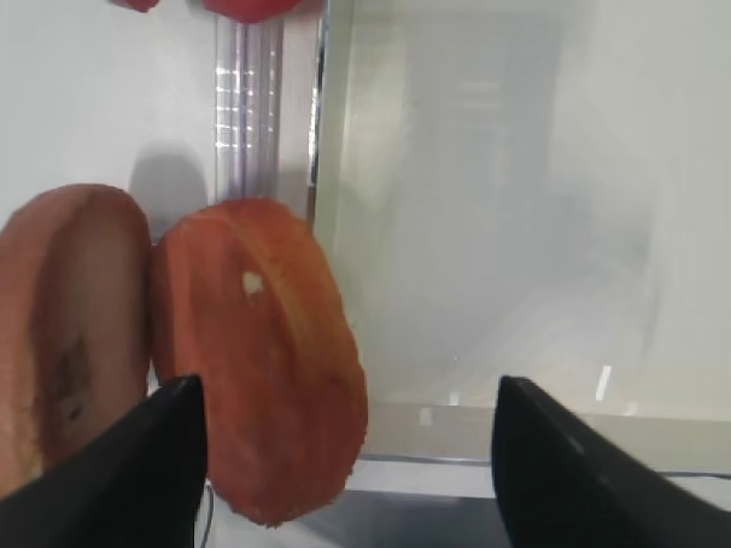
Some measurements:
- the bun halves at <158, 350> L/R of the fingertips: Left.
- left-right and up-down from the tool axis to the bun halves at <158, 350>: 6 cm to the left, then 3 cm down.
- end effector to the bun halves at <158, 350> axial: 7 cm.
